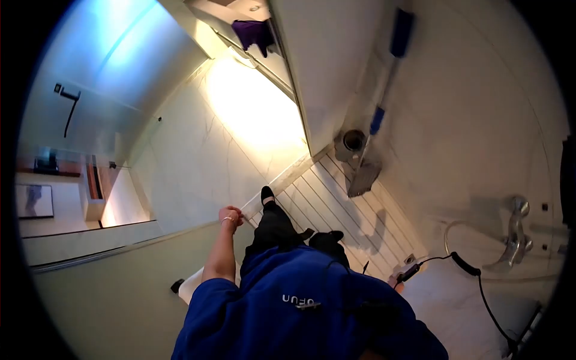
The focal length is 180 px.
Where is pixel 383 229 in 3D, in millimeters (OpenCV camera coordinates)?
(624, 342, 1179)

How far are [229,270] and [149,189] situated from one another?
166.0 centimetres

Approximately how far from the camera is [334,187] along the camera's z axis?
1.240m

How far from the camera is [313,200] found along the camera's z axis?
1252 mm

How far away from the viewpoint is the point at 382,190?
1166 mm

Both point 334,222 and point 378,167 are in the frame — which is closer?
point 378,167

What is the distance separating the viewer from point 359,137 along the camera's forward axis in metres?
0.860

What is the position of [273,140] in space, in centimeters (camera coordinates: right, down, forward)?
(-16.7, -31.0, 132.5)

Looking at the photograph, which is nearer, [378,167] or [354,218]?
[378,167]

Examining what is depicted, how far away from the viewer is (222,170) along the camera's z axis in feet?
4.408

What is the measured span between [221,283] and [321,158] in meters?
1.120

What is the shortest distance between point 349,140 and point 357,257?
0.801 meters

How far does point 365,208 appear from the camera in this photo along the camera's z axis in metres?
1.212

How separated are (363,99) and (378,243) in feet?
3.288

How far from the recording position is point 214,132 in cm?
136.6

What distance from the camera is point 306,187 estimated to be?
126.8cm

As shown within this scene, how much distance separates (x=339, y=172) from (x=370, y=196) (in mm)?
282

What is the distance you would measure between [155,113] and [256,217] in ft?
5.019

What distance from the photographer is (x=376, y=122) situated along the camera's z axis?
529mm

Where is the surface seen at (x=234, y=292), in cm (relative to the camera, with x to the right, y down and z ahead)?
(-8.4, 15.1, 20.7)
